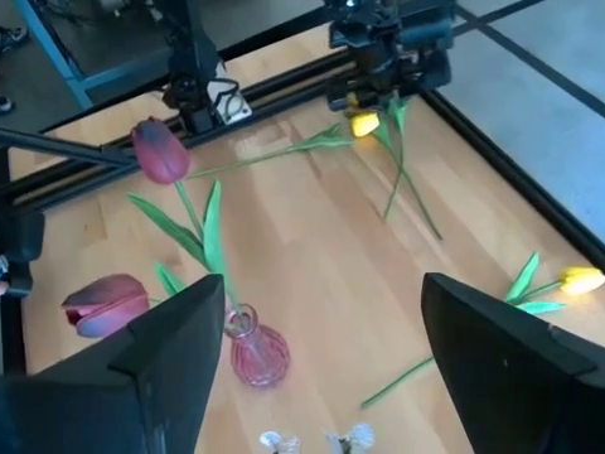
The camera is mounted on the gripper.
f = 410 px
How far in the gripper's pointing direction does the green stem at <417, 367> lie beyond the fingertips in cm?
29.6 cm.
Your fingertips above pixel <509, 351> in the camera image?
Yes.
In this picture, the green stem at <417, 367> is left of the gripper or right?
Right.
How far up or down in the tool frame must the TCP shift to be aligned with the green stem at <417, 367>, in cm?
Down by 27.0 cm.
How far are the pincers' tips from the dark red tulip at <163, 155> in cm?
20.2 cm.
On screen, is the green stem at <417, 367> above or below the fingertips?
Below.
